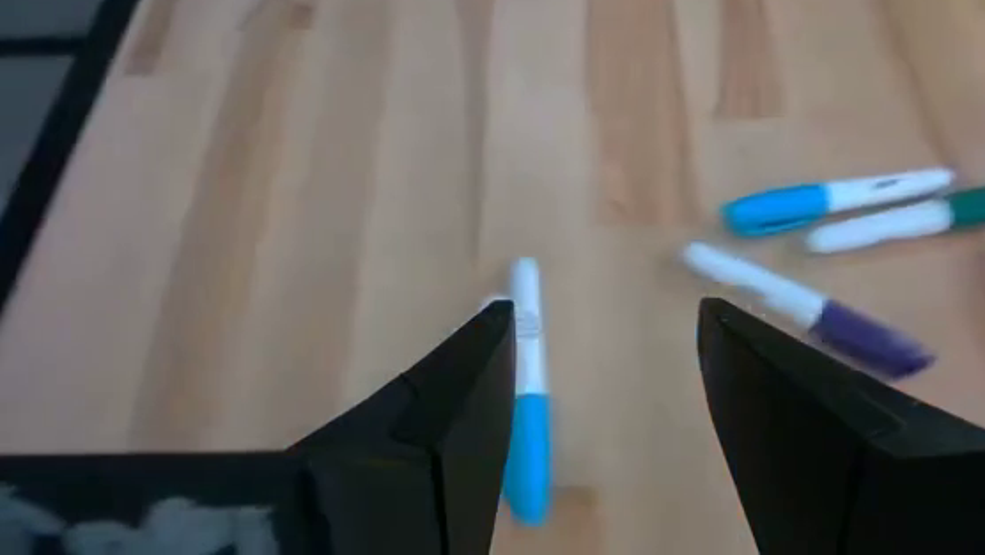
- With a gradient filter shading the upper part of the frame, which of the purple-capped marker near (840, 327) or the blue-capped marker near (769, 211) receives heavier shading?
- The blue-capped marker.
- Printed on a clear overhead transparency and flipped over, which side of the purple-capped marker near (840, 327) would the light-blue-capped marker near (528, 451) show up on, right or left?
- Right.
- Putting the light-blue-capped marker near (528, 451) into the spot the blue-capped marker near (769, 211) currently occupies means moving it which way in the image, left or right?
- Right.
